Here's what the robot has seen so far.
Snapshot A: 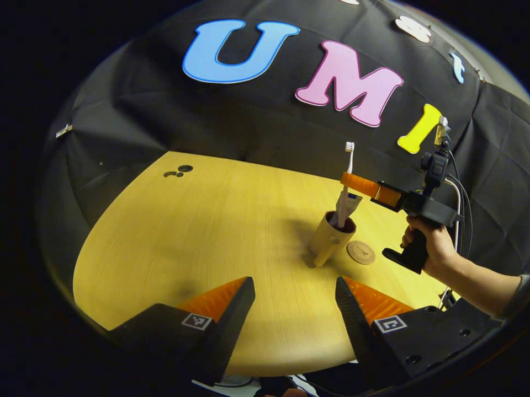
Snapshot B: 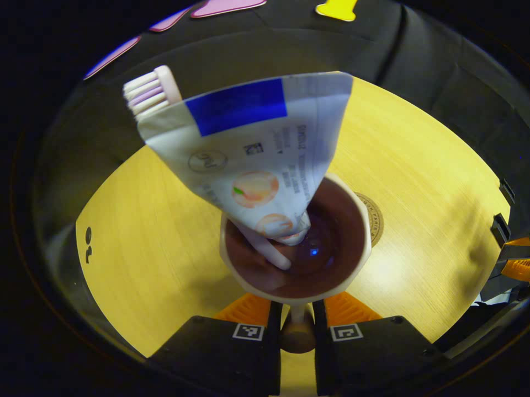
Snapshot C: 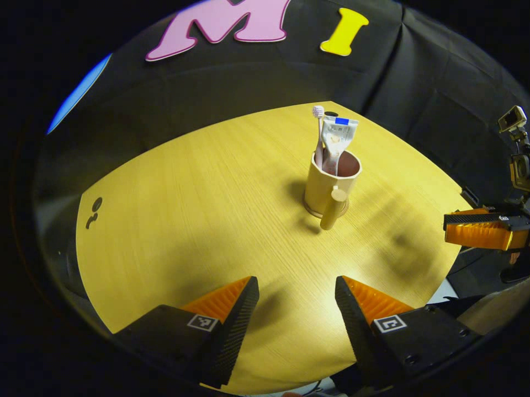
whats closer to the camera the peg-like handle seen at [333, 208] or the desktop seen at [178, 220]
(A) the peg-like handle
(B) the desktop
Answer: A
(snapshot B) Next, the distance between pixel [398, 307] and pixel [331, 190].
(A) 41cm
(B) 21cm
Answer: B
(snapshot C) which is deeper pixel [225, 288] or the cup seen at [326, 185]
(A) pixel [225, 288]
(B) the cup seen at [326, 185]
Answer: B
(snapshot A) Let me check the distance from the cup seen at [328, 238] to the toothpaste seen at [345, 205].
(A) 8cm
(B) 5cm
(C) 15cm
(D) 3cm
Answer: A
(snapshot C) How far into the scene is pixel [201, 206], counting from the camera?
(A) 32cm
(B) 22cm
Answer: A
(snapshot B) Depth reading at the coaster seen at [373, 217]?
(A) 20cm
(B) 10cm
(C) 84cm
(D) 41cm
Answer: A
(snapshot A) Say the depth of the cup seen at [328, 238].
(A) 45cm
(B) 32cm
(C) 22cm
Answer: B
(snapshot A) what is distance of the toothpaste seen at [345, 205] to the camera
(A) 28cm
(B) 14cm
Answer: A
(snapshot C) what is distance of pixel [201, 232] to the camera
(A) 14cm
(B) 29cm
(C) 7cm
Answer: B
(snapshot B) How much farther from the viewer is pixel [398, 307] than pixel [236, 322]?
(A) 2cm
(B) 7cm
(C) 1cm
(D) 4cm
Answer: B
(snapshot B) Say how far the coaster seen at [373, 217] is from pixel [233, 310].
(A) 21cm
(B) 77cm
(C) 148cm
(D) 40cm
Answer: A
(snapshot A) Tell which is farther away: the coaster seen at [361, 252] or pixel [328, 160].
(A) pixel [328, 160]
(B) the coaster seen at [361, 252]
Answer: A
